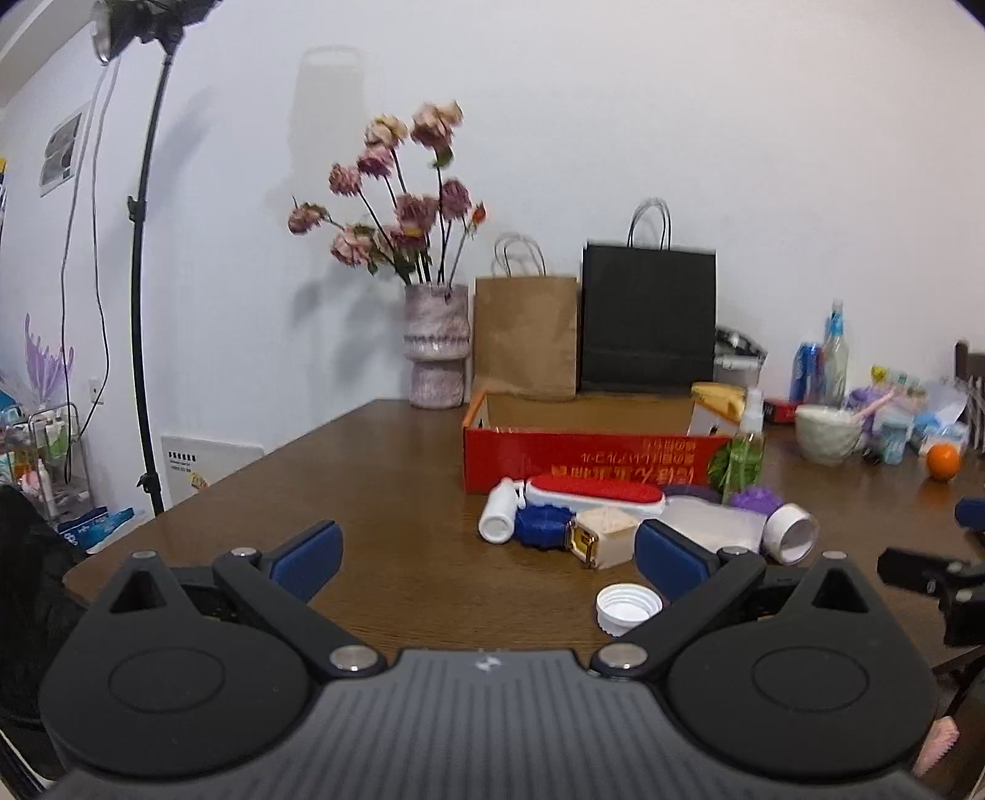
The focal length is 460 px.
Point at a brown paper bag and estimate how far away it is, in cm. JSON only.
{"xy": [524, 315], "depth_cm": 88.2}
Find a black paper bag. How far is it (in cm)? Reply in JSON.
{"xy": [647, 301], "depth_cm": 79.4}
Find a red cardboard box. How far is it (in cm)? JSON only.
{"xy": [623, 437], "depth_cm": 45.0}
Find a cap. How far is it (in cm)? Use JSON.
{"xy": [623, 607], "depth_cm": 25.6}
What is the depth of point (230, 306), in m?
1.037
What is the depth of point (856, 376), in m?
0.845
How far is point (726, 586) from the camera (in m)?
0.078
